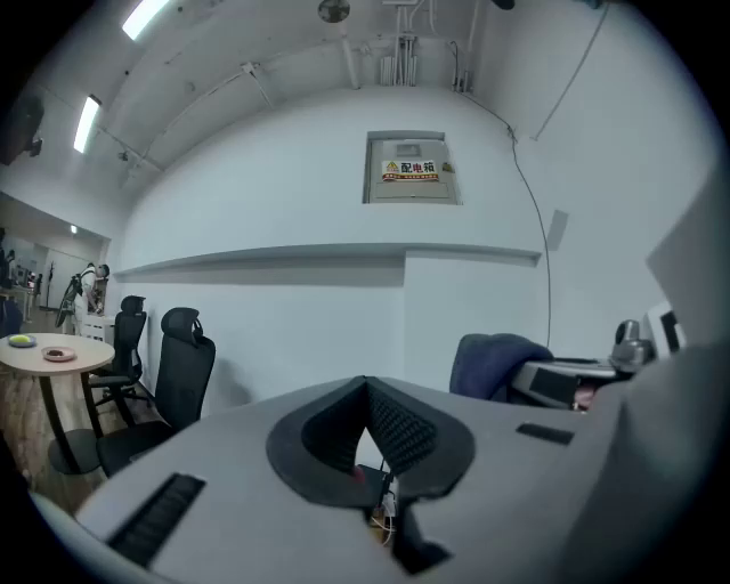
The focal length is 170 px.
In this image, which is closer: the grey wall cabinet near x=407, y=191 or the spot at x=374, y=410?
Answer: spot at x=374, y=410
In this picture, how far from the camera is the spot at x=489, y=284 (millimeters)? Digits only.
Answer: 660
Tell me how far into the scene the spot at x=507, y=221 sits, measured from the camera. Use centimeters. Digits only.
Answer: 63.5
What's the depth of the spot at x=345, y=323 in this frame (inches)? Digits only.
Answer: 32.6
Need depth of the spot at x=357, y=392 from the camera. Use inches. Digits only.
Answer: 3.8
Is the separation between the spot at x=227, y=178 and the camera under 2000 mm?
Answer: yes
